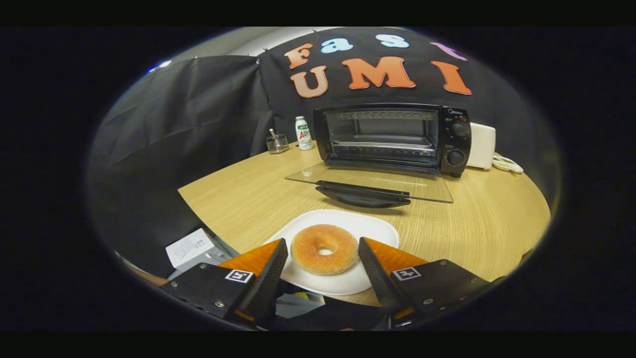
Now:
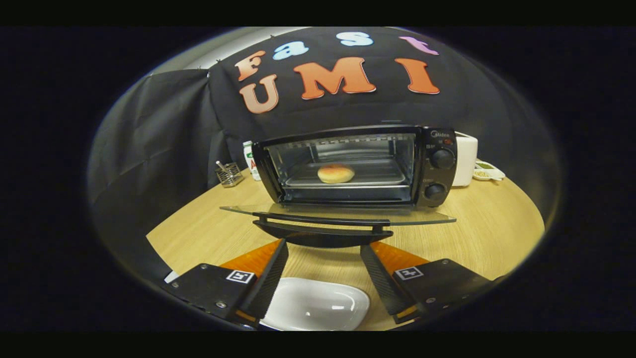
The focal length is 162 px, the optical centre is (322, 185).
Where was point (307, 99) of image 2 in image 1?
[354, 88]
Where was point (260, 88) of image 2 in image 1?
[311, 76]
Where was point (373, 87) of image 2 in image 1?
[413, 84]
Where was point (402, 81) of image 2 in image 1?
[438, 80]
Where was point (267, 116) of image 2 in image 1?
[315, 101]
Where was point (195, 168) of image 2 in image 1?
[240, 141]
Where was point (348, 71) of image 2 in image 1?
[390, 68]
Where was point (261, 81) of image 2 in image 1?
[312, 70]
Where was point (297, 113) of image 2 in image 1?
[344, 100]
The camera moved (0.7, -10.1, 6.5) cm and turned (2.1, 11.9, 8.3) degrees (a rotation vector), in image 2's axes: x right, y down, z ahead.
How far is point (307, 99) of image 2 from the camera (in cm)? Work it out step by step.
Same point in image 1: (354, 88)
Lens distortion: too large to triangulate
Estimated depth ≈ 73.4 cm
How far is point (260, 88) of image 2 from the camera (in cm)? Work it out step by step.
Same point in image 1: (311, 76)
Lens distortion: too large to triangulate
Estimated depth ≈ 74.3 cm
